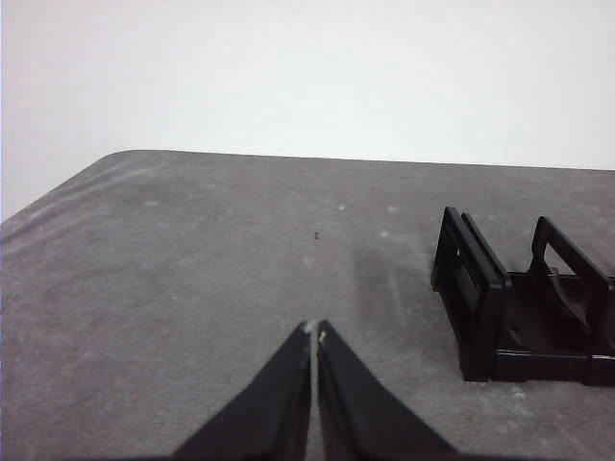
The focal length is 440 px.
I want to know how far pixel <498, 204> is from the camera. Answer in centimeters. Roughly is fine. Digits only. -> 58
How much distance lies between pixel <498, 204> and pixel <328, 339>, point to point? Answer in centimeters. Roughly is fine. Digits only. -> 53
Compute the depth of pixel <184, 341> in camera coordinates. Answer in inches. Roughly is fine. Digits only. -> 13
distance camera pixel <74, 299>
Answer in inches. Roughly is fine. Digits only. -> 14
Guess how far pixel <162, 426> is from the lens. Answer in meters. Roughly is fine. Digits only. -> 0.26
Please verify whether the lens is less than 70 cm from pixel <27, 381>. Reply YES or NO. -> YES
